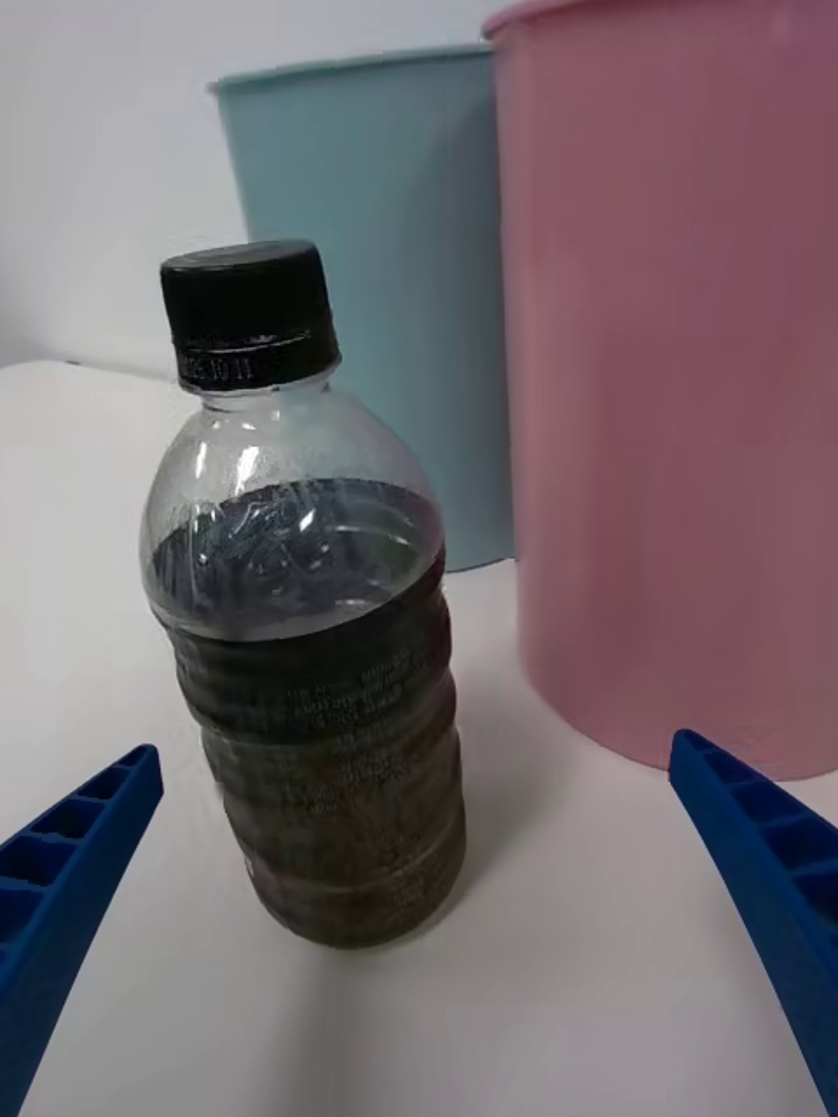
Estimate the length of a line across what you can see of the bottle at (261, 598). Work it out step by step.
Actual span ≈ 6.1 cm
Edge pixels: (150, 607), (440, 585)
Span in pixels = √((440 − 150)² + (607 − 585)²) = 291 px
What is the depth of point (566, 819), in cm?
22.9
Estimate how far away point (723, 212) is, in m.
0.142
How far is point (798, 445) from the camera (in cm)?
16.5
